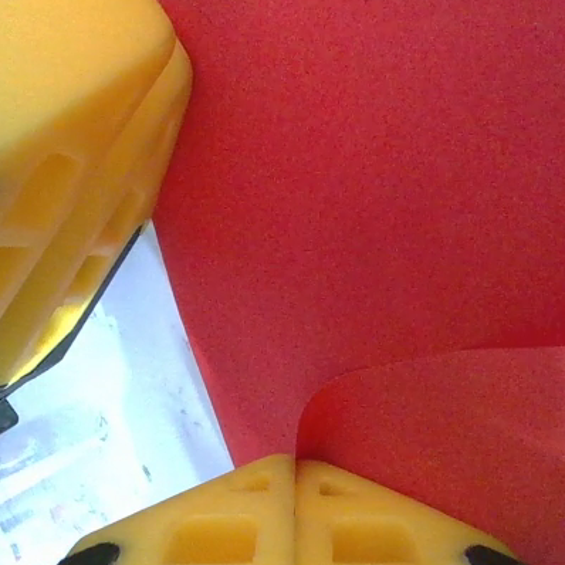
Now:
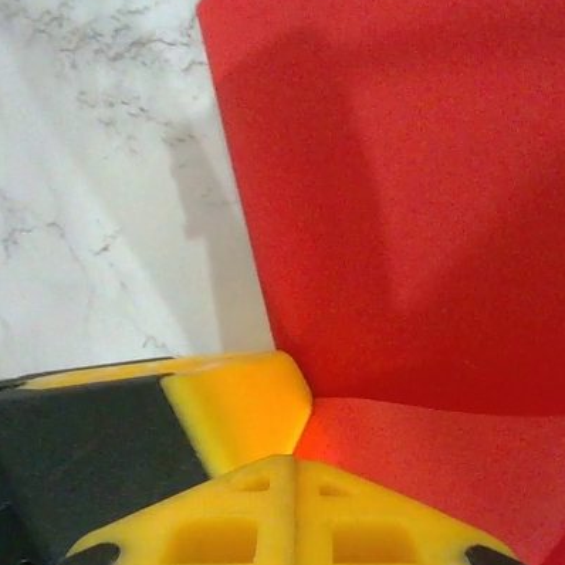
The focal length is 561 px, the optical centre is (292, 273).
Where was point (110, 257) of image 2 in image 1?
hidden
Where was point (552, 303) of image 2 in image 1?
out of view
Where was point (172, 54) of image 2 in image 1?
out of view
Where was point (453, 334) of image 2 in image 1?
[416, 240]
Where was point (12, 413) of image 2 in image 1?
moved
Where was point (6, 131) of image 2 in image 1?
out of view
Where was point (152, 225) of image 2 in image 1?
hidden
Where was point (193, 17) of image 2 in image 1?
out of view
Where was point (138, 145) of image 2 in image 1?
hidden
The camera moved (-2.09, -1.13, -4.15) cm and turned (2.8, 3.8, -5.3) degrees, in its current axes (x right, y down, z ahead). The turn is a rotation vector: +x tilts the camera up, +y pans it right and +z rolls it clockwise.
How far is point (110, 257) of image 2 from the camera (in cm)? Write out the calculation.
Match in image 1: hidden, so can't triangulate
Estimated depth ≈ 20.3 cm
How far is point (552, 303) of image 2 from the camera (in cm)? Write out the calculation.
Match in image 1: out of view, so can't triangulate
Estimated depth ≈ 9.4 cm
